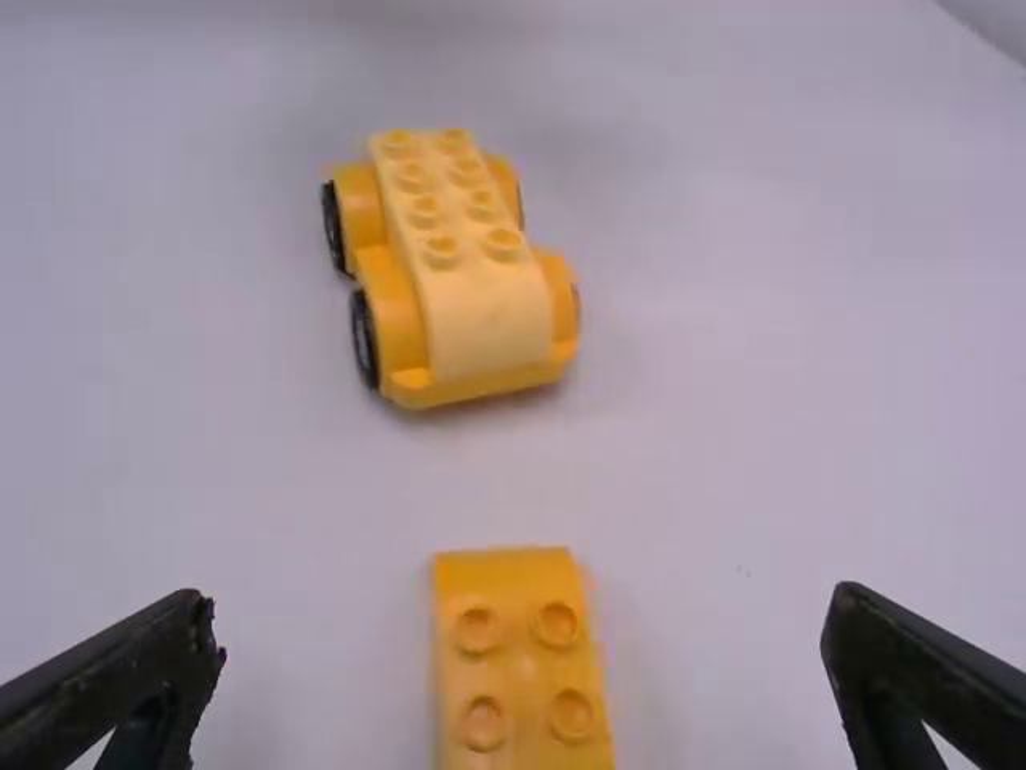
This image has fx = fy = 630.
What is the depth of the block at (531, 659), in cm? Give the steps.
Actual size: about 3.4 cm
Endpoints: (429, 664), (598, 657)
Apparent size = sqrt((598 - 429)^2 + (664 - 657)^2) = 169 px
Distance = focal length * actual size / apparent size = 630 * 3.4 / 169 = 12.7 cm
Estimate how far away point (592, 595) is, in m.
0.160
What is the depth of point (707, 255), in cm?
25.1
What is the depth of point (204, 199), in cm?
22.3
